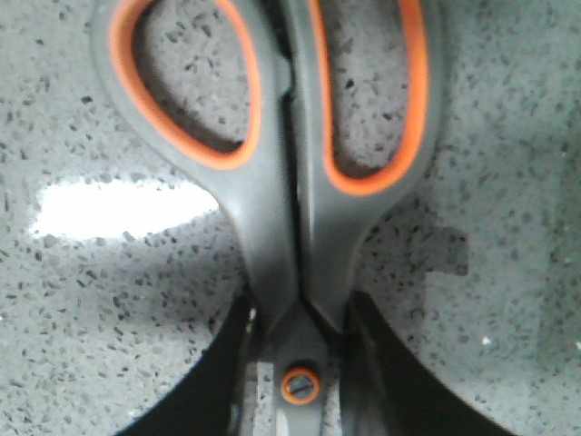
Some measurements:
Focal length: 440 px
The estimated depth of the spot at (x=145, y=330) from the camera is 125 mm.
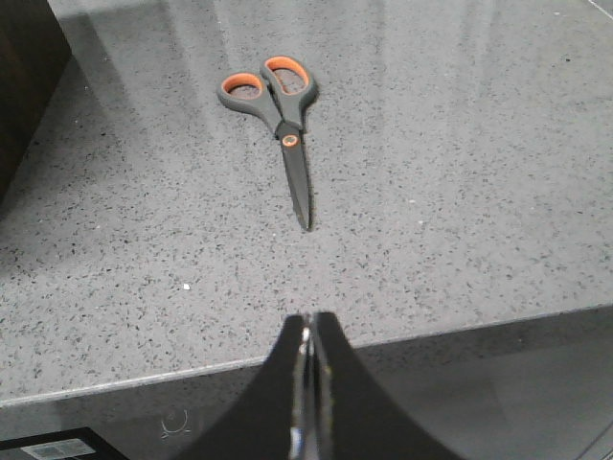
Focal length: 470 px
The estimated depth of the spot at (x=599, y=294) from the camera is 237 mm.
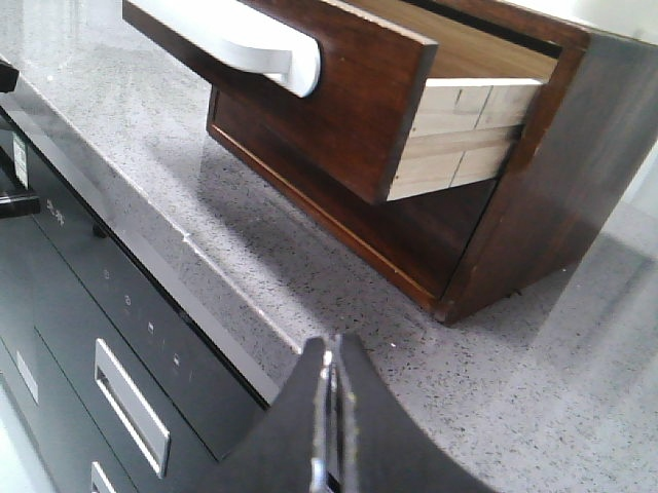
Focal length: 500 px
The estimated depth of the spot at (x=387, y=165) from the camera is 233 mm.
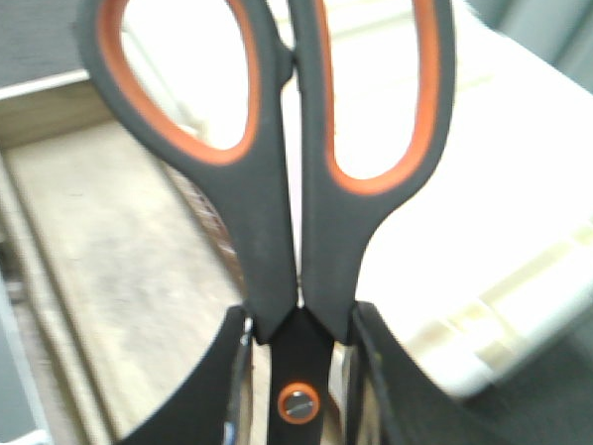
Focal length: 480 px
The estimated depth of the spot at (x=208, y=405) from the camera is 74 mm.
